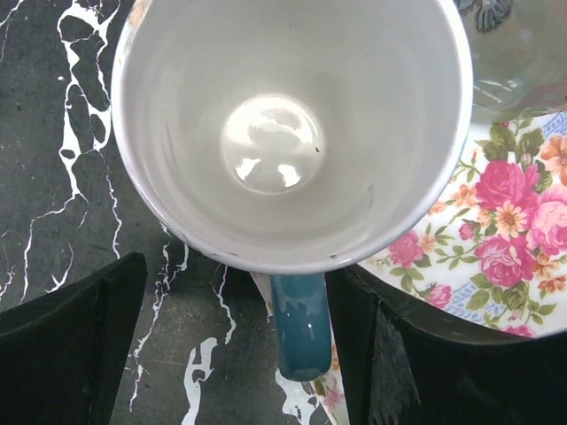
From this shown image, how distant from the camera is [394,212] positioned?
93 millimetres

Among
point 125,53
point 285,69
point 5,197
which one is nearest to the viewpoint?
point 125,53

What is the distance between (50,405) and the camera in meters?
0.076

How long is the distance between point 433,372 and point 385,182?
51 millimetres

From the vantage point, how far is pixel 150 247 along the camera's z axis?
0.189m

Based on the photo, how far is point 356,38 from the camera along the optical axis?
0.105 meters

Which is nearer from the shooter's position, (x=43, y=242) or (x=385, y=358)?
(x=385, y=358)

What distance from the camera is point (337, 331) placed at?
0.130 metres

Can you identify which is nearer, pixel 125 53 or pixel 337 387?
pixel 125 53

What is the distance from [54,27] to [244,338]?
0.183 meters

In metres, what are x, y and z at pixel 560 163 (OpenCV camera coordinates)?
(0.137, -0.024, 0.201)

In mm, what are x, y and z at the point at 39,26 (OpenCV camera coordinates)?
(-121, -92, 180)

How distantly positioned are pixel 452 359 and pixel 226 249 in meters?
0.049

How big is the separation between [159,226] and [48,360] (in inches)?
4.62

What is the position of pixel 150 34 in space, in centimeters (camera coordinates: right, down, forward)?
(-3.1, -4.1, 8.6)

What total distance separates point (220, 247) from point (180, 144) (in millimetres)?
37

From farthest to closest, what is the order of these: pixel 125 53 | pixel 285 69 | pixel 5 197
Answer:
pixel 5 197, pixel 285 69, pixel 125 53

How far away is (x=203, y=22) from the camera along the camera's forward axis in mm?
98

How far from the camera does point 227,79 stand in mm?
119

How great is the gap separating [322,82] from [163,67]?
51mm

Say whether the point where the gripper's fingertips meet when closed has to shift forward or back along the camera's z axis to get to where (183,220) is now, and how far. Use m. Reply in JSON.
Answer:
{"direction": "back", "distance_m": 0.061}

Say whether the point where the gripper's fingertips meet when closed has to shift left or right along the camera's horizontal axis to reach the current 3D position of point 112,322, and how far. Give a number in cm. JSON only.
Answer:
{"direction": "left", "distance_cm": 3.1}

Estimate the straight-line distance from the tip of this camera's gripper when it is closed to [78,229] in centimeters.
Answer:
9.2

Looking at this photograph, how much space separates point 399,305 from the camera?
0.093m

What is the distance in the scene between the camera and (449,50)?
0.088 m

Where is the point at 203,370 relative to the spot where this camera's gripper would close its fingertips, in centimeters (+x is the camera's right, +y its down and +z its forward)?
(-2.2, 6.2, 4.5)

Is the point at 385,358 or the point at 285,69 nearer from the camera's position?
the point at 385,358
